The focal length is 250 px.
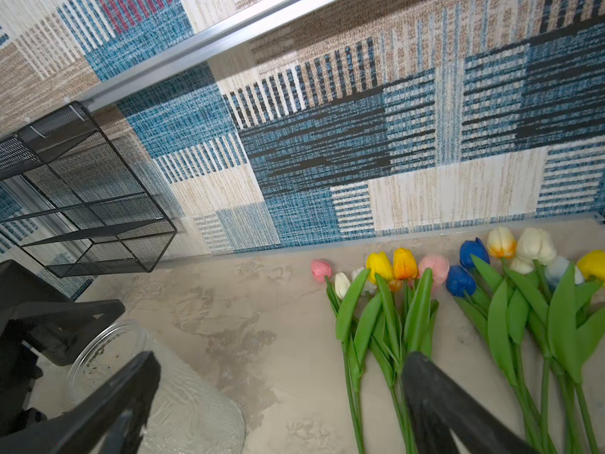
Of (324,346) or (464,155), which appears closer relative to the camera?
(324,346)

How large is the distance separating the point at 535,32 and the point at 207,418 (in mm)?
566

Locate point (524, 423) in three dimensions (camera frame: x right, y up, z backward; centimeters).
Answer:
(20.6, -17.3, -26.1)

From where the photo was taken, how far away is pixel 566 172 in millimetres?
423

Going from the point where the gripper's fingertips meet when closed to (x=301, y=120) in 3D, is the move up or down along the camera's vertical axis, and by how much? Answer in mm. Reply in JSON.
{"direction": "up", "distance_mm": 219}

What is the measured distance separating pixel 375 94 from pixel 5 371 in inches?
19.54

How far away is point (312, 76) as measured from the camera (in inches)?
15.46

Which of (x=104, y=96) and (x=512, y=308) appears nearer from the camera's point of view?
(x=512, y=308)

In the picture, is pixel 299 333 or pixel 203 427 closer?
pixel 203 427

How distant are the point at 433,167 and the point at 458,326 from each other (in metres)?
0.24

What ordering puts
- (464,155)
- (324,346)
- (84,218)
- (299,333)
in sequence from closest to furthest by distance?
1. (324,346)
2. (299,333)
3. (464,155)
4. (84,218)

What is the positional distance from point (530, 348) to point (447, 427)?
1.073 ft

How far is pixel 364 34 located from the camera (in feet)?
1.17

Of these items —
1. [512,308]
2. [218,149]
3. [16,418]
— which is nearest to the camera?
[16,418]

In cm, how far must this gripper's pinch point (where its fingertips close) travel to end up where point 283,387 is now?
29.7

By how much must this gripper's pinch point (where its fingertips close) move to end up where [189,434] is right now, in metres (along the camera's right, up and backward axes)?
(-0.102, -0.141, -0.148)

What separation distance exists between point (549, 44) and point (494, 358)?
1.177 ft

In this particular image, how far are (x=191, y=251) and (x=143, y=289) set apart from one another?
14.3cm

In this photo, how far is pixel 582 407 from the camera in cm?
25.8

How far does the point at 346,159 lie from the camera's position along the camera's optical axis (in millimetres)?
465

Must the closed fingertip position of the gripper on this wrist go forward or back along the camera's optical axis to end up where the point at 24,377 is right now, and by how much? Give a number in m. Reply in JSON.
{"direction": "forward", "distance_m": 0.101}

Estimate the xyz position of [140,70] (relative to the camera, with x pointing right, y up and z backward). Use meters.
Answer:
(-0.247, 0.223, -0.366)

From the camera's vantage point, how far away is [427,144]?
16.96 inches

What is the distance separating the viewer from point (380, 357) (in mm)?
335

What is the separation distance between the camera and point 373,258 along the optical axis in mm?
383

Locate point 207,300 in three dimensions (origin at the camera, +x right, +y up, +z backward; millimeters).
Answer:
(-198, -142, -515)

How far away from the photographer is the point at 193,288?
556 mm
